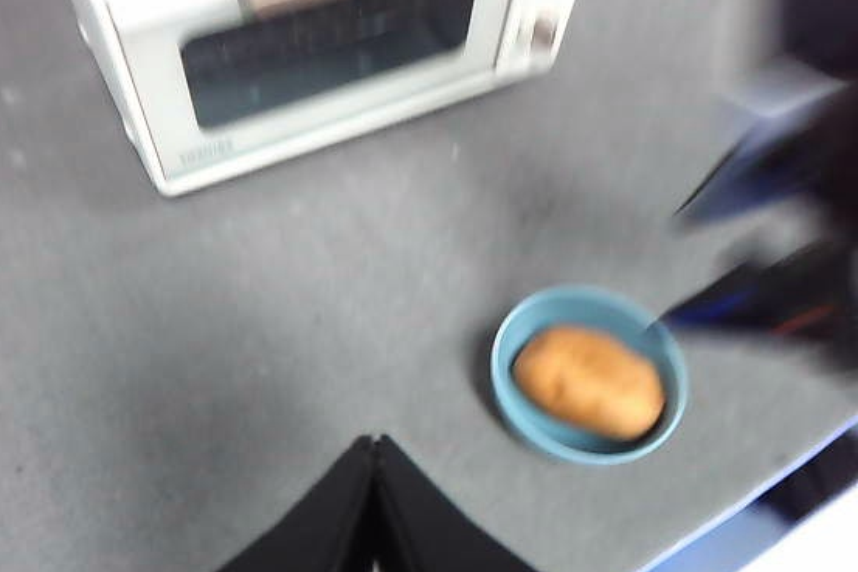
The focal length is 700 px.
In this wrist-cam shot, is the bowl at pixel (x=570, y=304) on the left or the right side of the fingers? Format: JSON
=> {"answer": "right"}
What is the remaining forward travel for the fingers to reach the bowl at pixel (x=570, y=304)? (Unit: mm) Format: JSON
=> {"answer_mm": 350}
